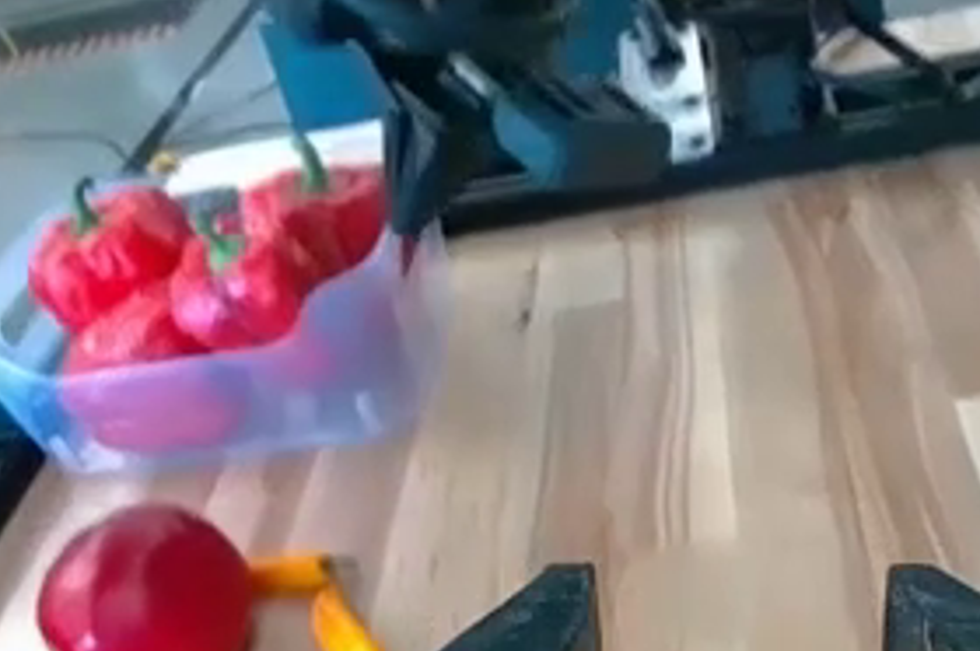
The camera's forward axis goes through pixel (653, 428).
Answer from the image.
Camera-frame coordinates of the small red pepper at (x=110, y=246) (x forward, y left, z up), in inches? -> 20.2, 9.7, 3.2
